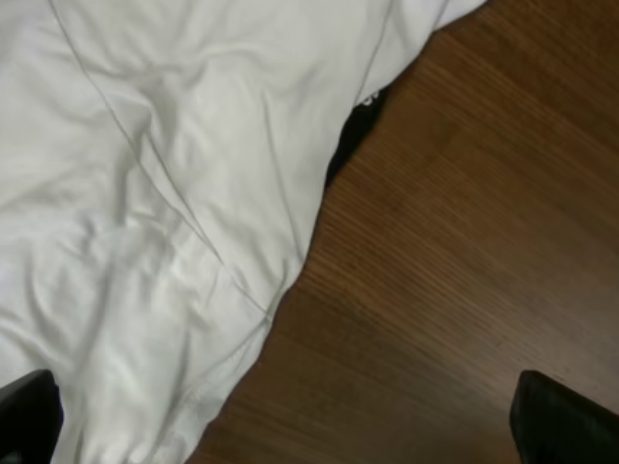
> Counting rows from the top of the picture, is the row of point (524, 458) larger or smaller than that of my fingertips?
larger
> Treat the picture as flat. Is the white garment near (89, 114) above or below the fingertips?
above
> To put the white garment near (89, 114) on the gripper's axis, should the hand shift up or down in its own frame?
up
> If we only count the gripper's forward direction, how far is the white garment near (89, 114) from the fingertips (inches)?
approx. 3.7 in
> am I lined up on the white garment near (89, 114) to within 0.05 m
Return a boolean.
false
